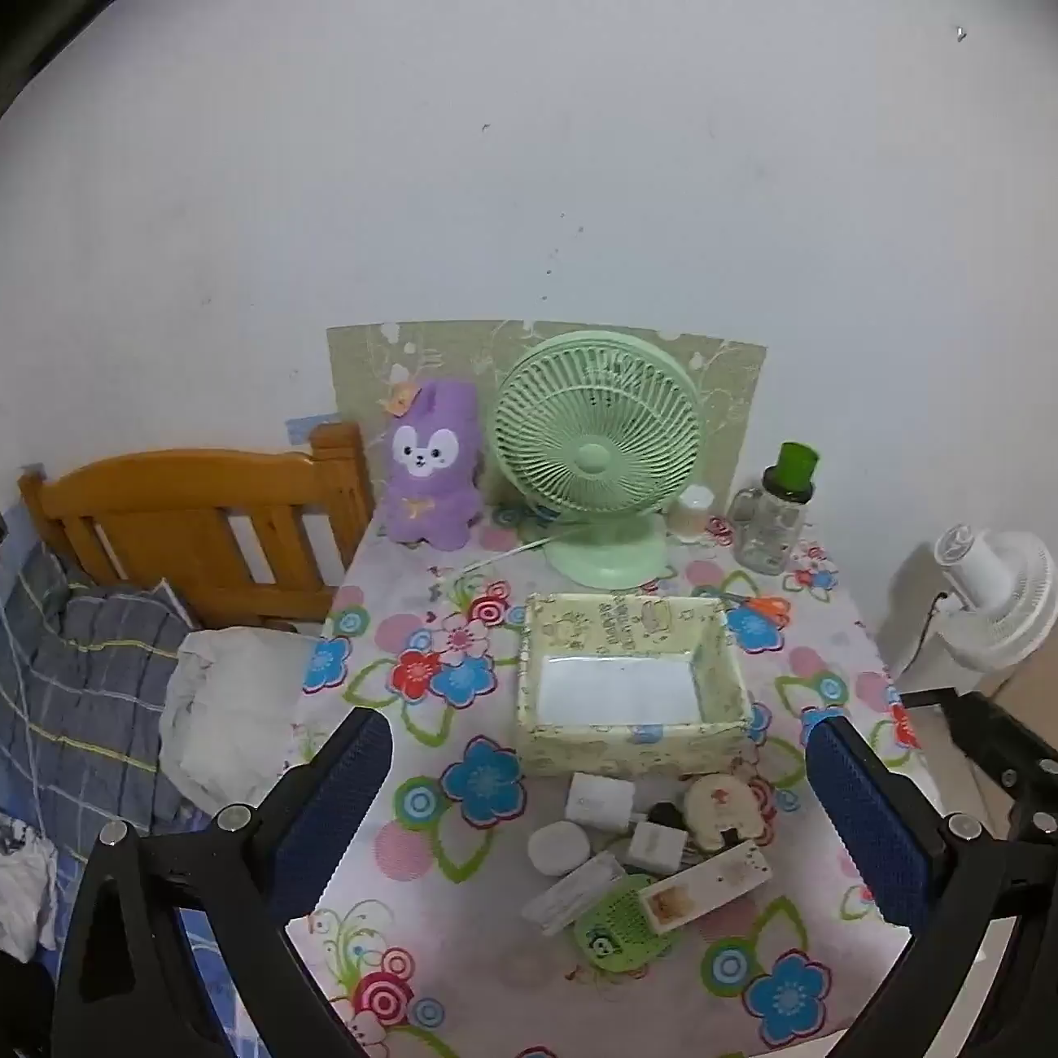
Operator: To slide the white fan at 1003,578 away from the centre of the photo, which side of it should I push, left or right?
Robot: left
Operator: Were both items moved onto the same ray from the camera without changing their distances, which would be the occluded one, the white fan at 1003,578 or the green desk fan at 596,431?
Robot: the white fan
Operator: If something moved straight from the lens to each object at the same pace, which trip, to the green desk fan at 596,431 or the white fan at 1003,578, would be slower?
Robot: the white fan
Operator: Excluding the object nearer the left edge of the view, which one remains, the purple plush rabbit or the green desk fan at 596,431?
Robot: the green desk fan
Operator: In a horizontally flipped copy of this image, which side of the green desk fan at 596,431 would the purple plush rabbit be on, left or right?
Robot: right
